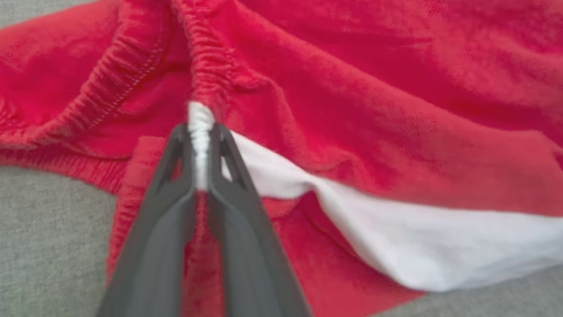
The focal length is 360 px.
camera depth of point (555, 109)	5 inches
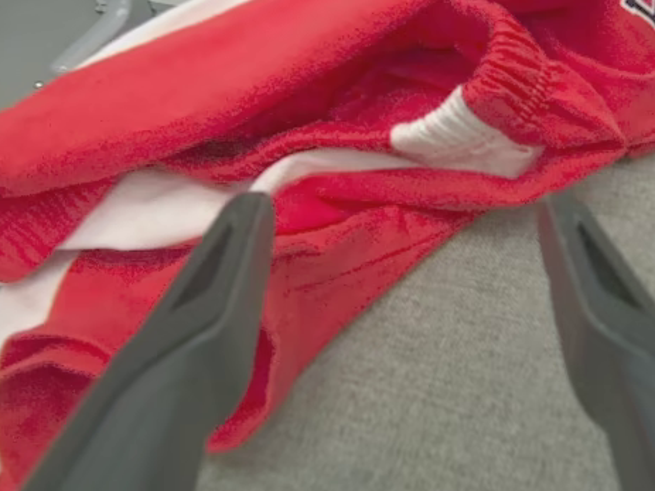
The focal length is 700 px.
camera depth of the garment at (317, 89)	7 inches
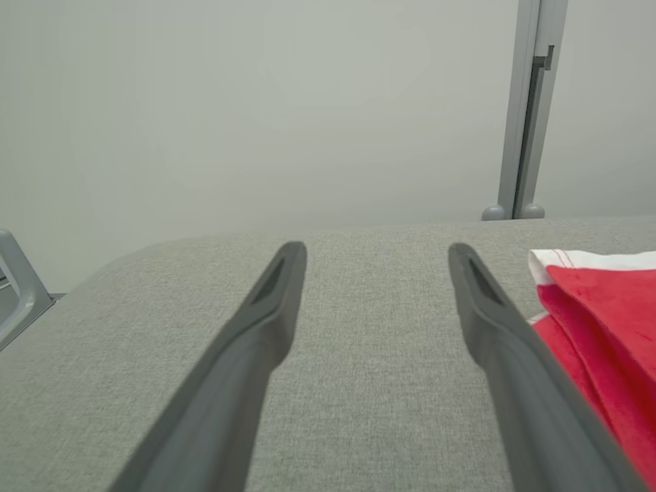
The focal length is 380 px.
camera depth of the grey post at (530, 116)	22 inches
